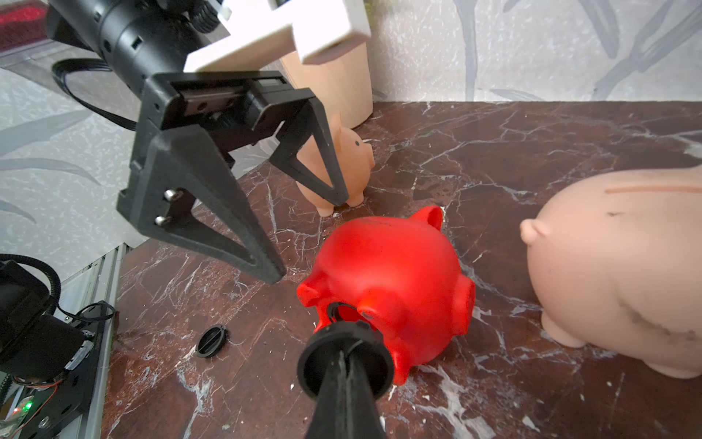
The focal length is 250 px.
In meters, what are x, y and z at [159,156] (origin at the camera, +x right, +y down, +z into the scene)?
(-0.072, -0.024, 0.097)

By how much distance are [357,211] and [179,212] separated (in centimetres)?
26.1

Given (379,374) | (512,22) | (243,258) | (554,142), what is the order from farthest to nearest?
(512,22), (554,142), (243,258), (379,374)

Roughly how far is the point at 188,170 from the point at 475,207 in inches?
11.56

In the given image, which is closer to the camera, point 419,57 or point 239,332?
point 239,332

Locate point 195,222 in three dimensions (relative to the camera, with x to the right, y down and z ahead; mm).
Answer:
(-82, 1, 137)

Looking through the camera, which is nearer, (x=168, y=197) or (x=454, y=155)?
(x=168, y=197)

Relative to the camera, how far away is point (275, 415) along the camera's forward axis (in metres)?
0.208

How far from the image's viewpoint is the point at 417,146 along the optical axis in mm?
441

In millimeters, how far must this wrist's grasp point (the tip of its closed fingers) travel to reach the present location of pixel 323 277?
76

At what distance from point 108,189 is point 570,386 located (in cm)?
79.8

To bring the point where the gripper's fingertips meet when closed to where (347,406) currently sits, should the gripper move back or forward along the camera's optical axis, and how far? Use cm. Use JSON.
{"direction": "back", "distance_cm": 2.7}

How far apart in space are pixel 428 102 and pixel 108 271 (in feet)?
2.511

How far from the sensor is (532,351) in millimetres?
179

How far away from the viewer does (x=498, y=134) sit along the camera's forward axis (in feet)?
1.252

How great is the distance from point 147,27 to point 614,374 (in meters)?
0.340

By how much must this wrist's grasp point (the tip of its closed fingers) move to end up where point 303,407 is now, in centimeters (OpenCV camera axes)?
(-3.3, 9.3, 10.9)

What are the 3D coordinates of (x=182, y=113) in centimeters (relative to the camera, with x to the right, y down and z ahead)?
(-7.9, -5.0, 12.2)

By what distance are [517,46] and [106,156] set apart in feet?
2.728

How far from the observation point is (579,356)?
0.168 meters

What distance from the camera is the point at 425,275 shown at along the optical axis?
0.147 m

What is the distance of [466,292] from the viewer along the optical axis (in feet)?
0.512

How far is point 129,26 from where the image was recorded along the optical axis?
0.440ft

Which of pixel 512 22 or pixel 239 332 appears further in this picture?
pixel 512 22

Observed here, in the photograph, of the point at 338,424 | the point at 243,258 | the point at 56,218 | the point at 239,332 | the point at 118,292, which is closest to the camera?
the point at 338,424

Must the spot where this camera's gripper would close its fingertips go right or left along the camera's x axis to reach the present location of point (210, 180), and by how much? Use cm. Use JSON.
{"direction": "left", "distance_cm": 5.8}

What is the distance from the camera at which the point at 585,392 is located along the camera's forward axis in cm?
15.5
